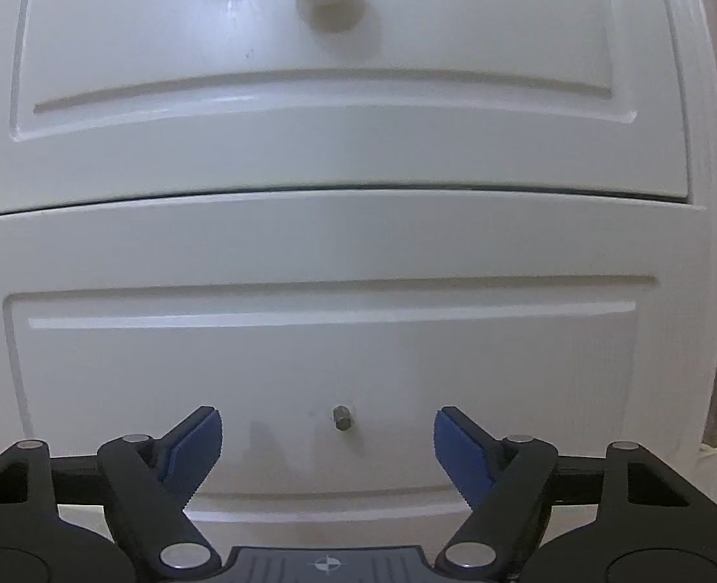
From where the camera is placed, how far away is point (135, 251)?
7.46 inches

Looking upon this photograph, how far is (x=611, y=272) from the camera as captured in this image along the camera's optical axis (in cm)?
20.9

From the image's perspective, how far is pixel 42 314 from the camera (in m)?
0.190

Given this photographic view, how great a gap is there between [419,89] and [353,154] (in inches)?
1.69

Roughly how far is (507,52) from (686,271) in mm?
144

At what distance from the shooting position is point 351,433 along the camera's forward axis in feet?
0.684

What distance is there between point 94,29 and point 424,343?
0.215 metres

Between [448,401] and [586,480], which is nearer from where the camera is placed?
[586,480]

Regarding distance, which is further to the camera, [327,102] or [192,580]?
[327,102]

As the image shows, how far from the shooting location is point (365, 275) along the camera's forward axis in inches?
7.84

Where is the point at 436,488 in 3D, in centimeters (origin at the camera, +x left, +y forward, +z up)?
(-3.8, 21.7, -9.4)

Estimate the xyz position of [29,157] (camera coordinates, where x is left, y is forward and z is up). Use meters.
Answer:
(0.159, 0.190, 0.066)

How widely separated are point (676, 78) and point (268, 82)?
0.221m

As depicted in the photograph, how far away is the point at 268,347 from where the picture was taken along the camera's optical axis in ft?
0.655

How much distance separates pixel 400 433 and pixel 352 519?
0.165ft

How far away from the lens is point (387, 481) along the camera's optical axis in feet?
0.701

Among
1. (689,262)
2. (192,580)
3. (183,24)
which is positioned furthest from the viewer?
(689,262)

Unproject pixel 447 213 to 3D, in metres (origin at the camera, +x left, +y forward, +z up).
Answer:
(-0.037, 0.199, 0.032)

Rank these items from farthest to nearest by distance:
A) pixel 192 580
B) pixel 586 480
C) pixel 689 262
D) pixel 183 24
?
pixel 689 262 > pixel 183 24 > pixel 586 480 > pixel 192 580

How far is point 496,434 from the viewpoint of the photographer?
0.706 ft

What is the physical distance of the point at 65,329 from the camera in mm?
192

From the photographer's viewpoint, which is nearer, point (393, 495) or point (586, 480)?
point (586, 480)

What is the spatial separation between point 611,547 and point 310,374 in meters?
0.158
